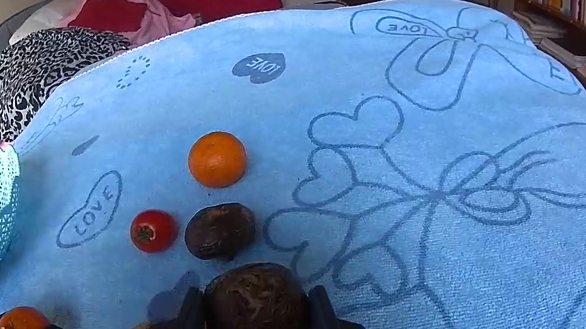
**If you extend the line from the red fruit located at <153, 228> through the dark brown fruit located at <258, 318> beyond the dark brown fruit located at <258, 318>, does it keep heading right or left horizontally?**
Right.

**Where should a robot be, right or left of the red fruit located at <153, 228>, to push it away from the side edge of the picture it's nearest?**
Left.

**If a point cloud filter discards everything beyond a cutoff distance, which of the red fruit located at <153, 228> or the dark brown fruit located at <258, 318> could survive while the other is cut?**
The dark brown fruit.

